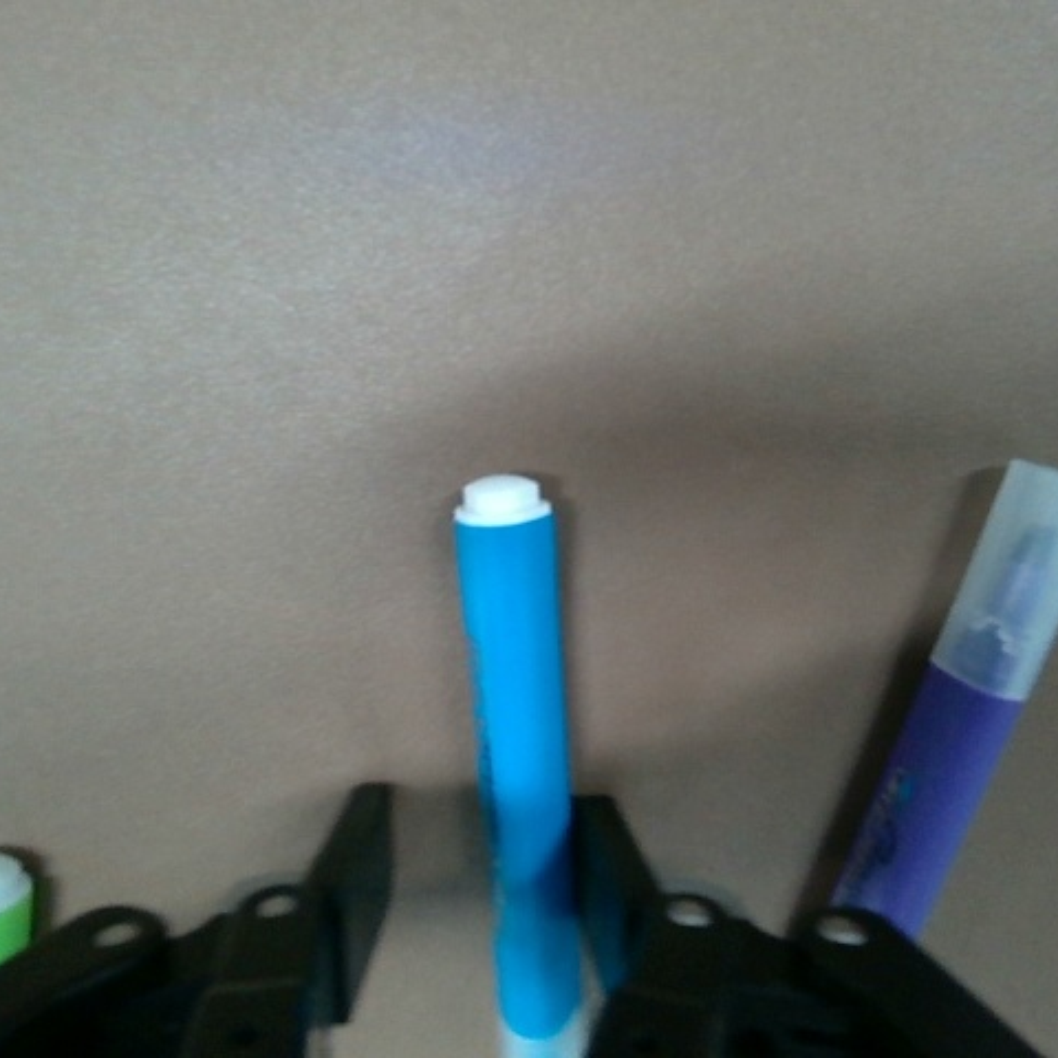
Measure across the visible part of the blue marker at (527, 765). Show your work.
True size ≈ 1.6 cm
Endpoints: (479, 769), (569, 762)
Size in the image = √((569 - 479)² + (769 - 762)²) = 90 px
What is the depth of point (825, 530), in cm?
14.1
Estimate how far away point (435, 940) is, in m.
0.162
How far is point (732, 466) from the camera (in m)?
0.140
